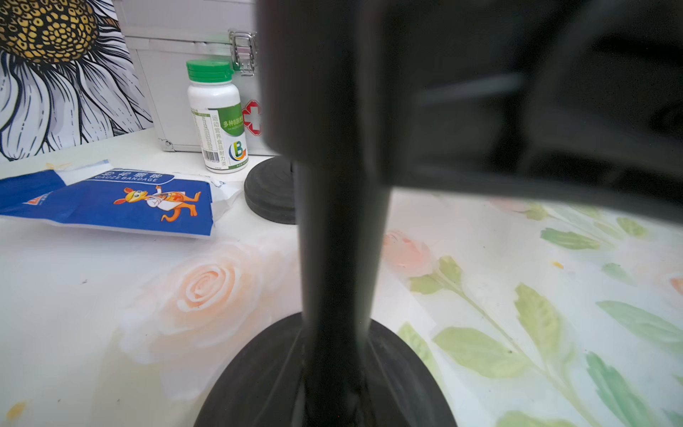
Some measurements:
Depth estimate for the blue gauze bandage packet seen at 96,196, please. 18.1 cm
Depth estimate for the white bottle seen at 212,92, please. 24.3 cm
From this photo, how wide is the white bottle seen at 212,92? 5.0 cm
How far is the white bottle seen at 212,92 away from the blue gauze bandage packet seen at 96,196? 13.1 cm
